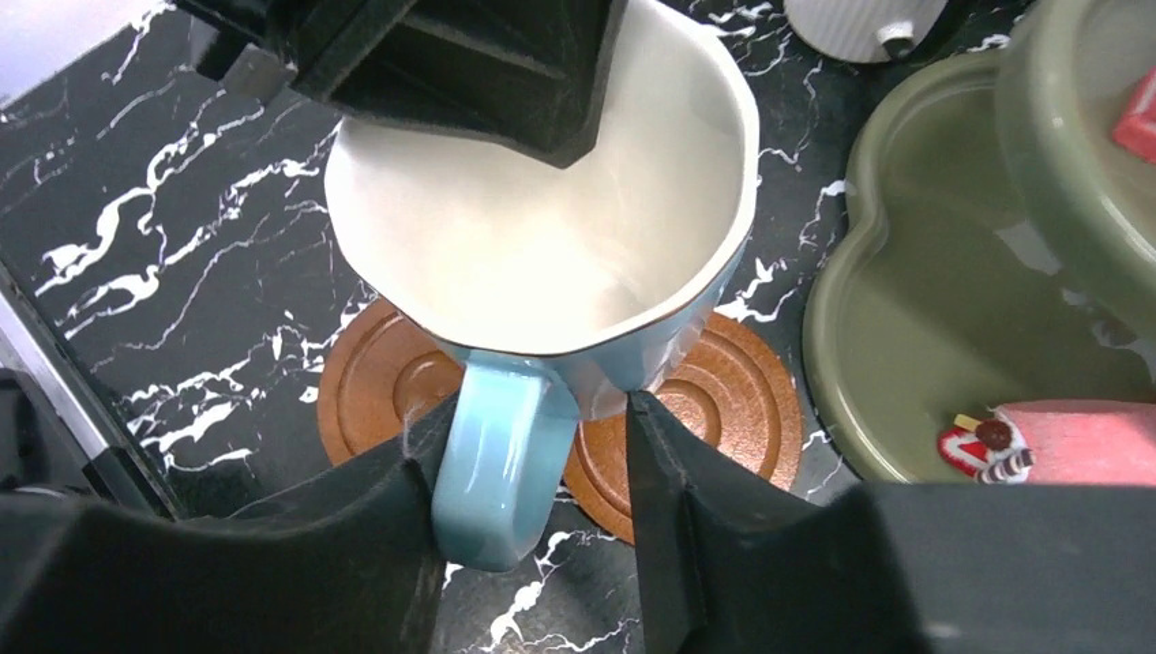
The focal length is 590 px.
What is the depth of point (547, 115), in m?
0.13
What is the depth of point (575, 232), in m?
0.17
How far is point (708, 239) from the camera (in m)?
0.13
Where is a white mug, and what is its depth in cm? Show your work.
Location: (873, 27)
Endpoints: (795, 32), (929, 32)
Apparent size = 929 - 795 = 134 px
Real size ~ 6.6 cm
Distance from the camera = focal length * real size / apparent size = 590 * 6.6 / 134 = 29.1 cm
